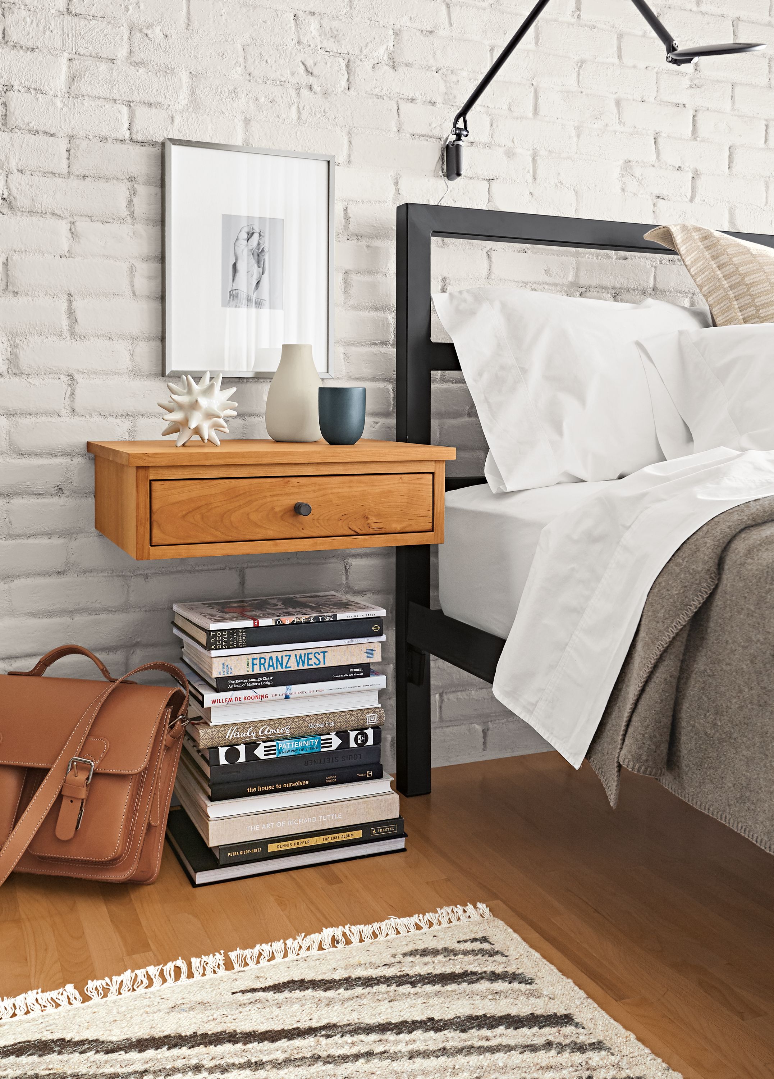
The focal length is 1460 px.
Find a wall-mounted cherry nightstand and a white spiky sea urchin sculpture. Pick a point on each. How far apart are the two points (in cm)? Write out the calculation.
Wall-mounted cherry nightstand: pixel (268, 494), depth ≈ 244.2 cm
White spiky sea urchin sculpture: pixel (197, 409), depth ≈ 247.0 cm
Gap across the image ≈ 18.9 cm
Depth gap = 247.0 - 244.2 = 2.8 cm
Straight-line distance = √(gap across the image² + depth gap²) = √(18.9² + 2.8²) = 19.1 cm
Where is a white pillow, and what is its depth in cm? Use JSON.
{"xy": [560, 381], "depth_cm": 270.1}
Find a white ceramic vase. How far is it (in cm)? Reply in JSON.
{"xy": [293, 397], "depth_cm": 267.0}
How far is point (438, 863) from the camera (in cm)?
254.2
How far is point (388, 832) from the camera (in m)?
2.585
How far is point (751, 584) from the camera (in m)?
2.001
